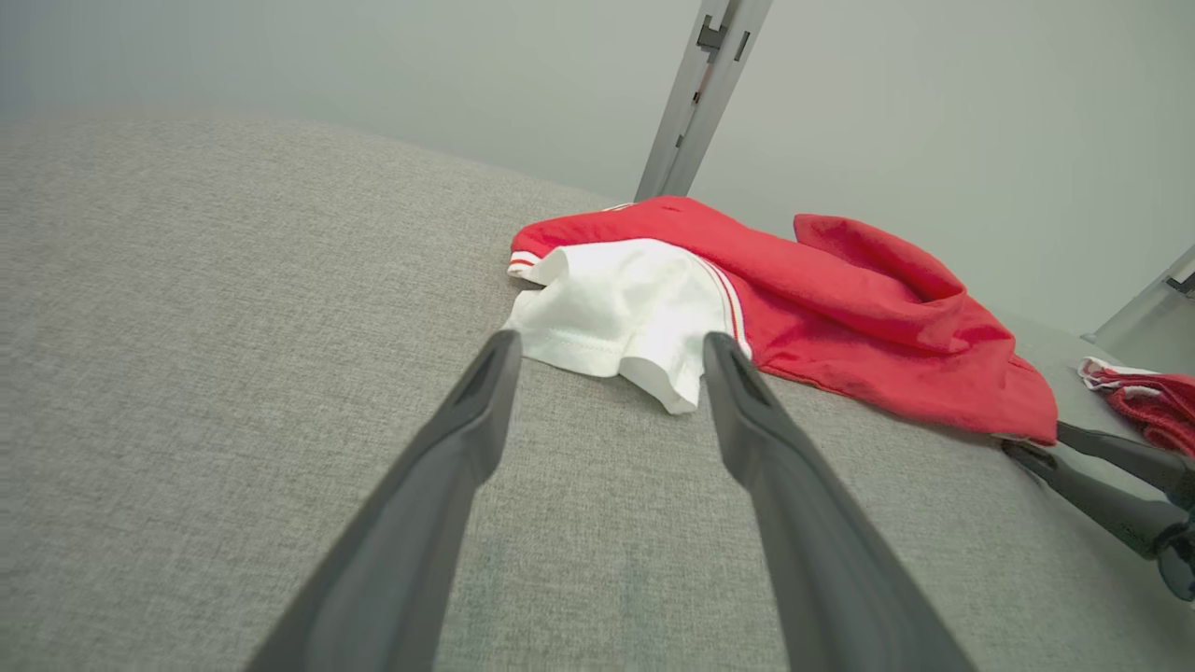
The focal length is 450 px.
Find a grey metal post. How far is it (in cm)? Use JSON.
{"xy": [701, 92], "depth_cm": 61.1}
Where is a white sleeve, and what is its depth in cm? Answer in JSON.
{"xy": [615, 309], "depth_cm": 19.9}
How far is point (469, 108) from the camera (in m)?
0.61
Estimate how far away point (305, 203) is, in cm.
25.4
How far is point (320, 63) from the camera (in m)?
0.56
